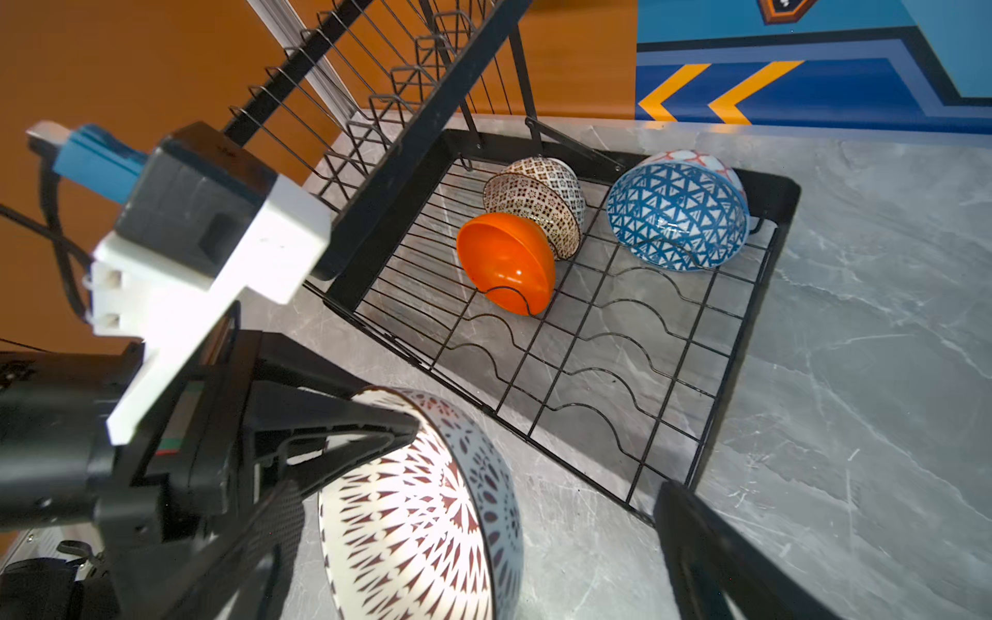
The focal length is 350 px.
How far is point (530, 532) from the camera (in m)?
0.304
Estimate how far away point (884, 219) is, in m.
0.313
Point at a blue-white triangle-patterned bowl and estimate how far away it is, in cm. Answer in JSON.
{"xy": [677, 210], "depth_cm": 35.1}
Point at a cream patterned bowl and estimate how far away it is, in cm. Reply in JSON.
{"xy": [421, 543], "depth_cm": 18.2}
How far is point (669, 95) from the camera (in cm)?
44.4
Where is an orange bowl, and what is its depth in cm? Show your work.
Position in the image: (504, 250)
Edge pixels: (490, 213), (526, 315)
Size in pixels = sqrt((526 - 490)**2 + (315 - 213)**2) = 108 px
Physical size ~ 11.5 cm
Depth = focal length * physical size / size in pixels = 350 * 11.5 / 108 = 37.3 cm
